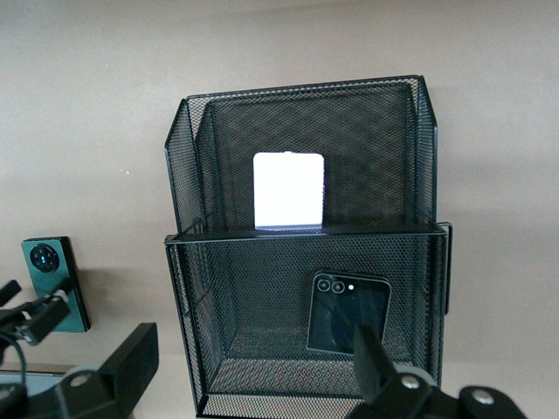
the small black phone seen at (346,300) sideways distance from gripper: 3 in to the right.
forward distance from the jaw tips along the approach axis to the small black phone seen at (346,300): 6 in.
